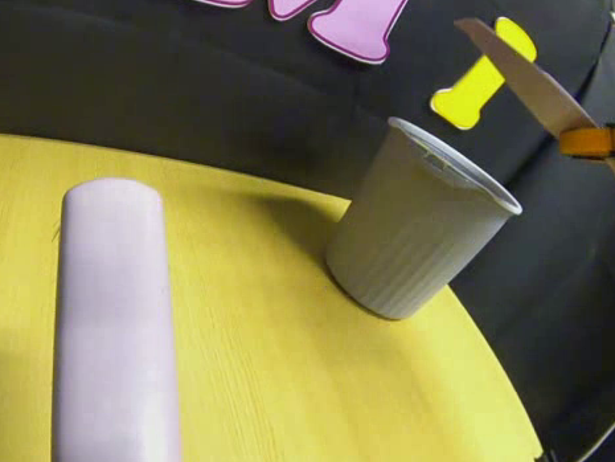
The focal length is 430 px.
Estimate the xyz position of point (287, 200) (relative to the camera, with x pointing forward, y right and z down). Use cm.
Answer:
(77.3, -3.4, -6.1)

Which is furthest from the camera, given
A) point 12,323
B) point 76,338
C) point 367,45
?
point 367,45

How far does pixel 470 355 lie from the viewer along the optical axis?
0.66 meters

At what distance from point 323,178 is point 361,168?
7.9 centimetres

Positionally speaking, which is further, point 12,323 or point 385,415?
point 385,415

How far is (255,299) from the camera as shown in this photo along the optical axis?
491mm

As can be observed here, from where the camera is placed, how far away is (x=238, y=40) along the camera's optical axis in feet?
1.81

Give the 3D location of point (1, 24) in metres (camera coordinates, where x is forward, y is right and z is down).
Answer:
(0.397, -0.354, -0.340)

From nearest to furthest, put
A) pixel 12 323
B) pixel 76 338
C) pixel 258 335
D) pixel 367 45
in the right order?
pixel 76 338, pixel 12 323, pixel 258 335, pixel 367 45

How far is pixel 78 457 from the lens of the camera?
8.1 centimetres

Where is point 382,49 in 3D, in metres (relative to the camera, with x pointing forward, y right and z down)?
(0.625, 0.153, -0.321)

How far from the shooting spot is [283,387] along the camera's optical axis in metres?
0.40

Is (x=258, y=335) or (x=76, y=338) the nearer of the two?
(x=76, y=338)

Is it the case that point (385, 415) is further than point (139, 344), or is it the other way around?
point (385, 415)

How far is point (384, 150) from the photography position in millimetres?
552

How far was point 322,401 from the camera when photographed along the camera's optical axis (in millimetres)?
410

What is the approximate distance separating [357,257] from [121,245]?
48.1 centimetres

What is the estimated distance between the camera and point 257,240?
0.60 metres

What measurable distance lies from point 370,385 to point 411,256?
182 millimetres

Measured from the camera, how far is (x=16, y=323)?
0.29m

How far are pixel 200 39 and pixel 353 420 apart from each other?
568 millimetres

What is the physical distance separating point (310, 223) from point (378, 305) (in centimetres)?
22.2

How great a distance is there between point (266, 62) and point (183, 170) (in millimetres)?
252
